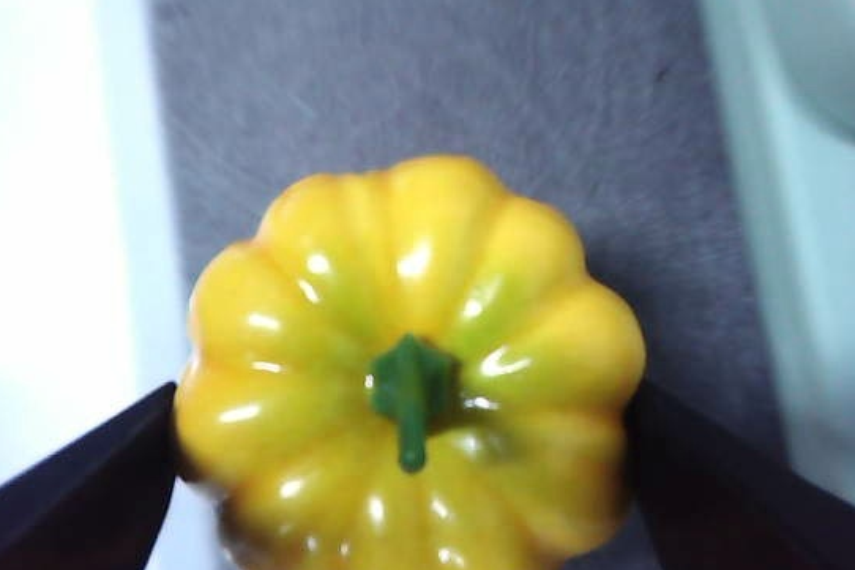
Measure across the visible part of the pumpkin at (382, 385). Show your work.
Actual span ~ 7.1 cm
Opposite edges: (180, 385), (638, 385)
Apparent span = 638 - 180 = 458 px
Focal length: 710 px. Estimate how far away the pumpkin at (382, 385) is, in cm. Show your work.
Distance = focal length * actual span / apparent span = 710 * 7.1 / 458 = 11.0 cm
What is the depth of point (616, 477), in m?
0.11
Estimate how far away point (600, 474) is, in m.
0.11
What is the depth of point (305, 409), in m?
0.11
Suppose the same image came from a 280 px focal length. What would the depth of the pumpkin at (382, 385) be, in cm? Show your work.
Distance = focal length * actual span / apparent span = 280 * 7.1 / 458 = 4.3 cm
